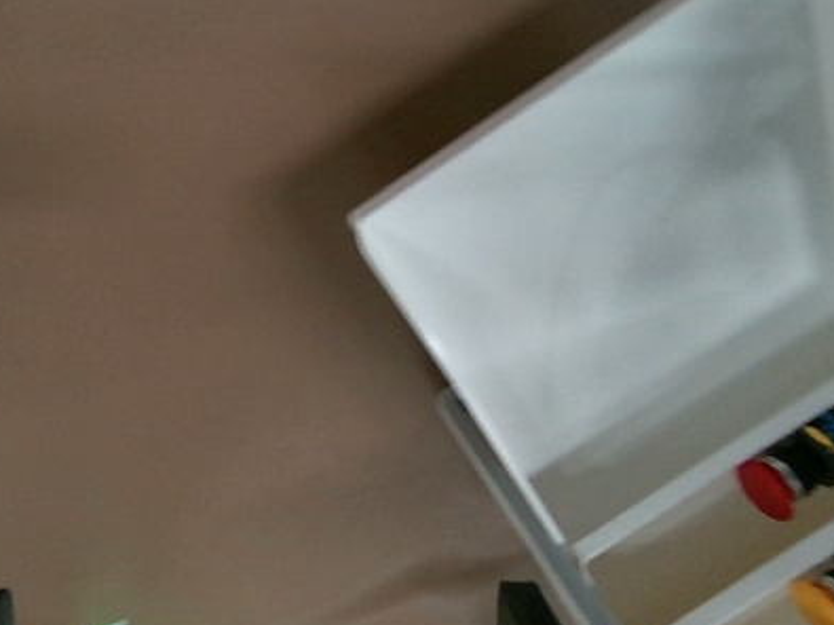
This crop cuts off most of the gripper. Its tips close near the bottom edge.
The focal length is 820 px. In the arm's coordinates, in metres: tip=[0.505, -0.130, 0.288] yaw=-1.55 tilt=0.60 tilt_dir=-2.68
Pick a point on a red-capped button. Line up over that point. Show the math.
Red-capped button: pixel (763, 484)
Spot straight below the gripper: (117, 84)
Offset right in the picture: about 0.304 m
Offset up in the picture: about -0.205 m
Picture right, in the arm's axes = (cos(yaw), sin(yaw)) = (cos(-1.55), sin(-1.55)) = (0.021, -1.000)
Picture up, in the arm's axes = (-sin(yaw), cos(yaw)) = (1.000, 0.021)
Move = offset right * picture right + offset up * picture up = 0.304 * (0.021, -1.000) + (-0.205) * (1.000, 0.021) = (-0.199, -0.308) m
New position = tip + move = (0.505, -0.130) + (-0.199, -0.308) = (0.306, -0.438) m
Distance to move = sqrt((-0.199)^2 + (-0.308)^2) = 0.367 m
Already lined up (within 0.02 m)? 0.367 >= 0.02, so no
